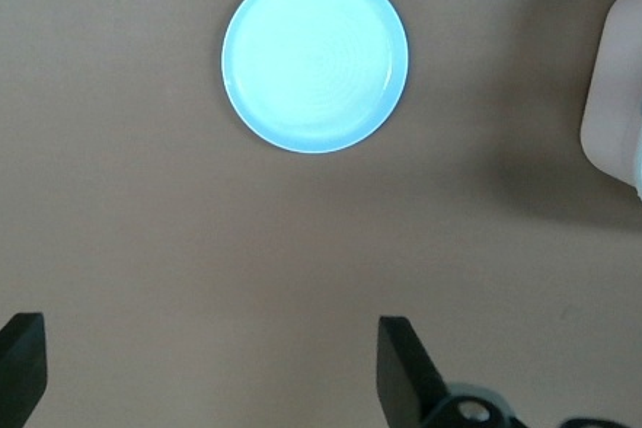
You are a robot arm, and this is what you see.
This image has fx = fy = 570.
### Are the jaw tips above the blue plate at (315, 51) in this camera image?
no

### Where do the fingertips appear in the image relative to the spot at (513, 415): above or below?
above

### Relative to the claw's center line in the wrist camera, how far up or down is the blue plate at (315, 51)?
110 mm up

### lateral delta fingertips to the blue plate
80 mm to the right

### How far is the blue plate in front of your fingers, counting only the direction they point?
428 mm

